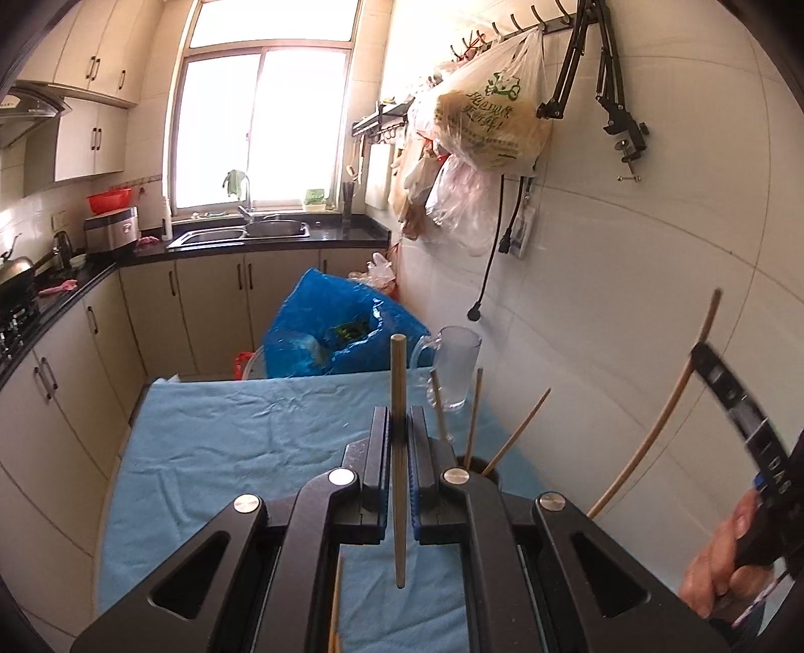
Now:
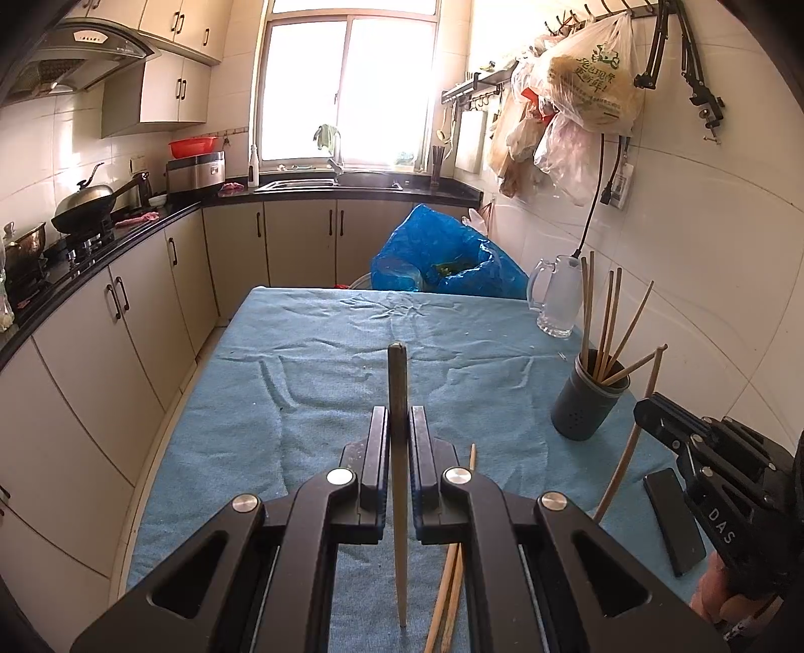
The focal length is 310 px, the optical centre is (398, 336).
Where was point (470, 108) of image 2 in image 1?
[379, 141]
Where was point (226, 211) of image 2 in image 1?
[141, 271]
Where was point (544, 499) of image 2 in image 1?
on the gripper
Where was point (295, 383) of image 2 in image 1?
[187, 497]
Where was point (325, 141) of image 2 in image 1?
[234, 188]
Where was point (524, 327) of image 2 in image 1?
[411, 405]
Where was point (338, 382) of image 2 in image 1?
[222, 494]
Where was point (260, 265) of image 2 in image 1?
[178, 325]
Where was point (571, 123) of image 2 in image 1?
[465, 165]
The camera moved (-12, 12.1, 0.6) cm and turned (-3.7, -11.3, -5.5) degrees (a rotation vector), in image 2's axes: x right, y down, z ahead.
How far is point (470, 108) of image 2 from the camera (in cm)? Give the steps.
In image 1: (379, 141)
Lens distortion: too large to triangulate
Estimated depth ≈ 133.9 cm
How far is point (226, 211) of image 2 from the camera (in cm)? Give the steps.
In image 1: (141, 271)
Lens distortion: too large to triangulate
Estimated depth ≈ 128.2 cm
